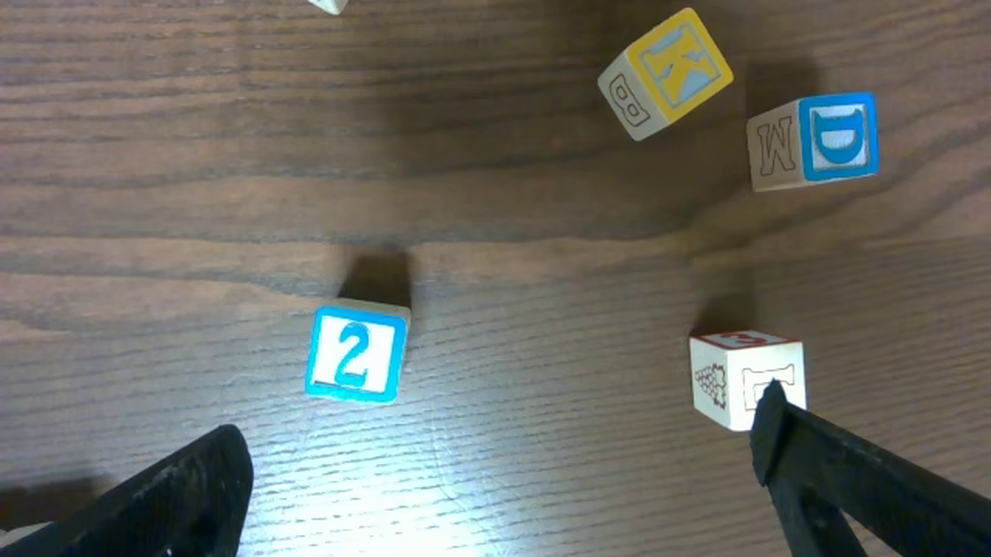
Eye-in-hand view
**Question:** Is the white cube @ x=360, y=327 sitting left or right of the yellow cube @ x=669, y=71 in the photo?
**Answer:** left

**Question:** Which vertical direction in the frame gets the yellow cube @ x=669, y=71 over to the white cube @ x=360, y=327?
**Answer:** down

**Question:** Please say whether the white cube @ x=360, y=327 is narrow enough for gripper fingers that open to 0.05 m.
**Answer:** yes

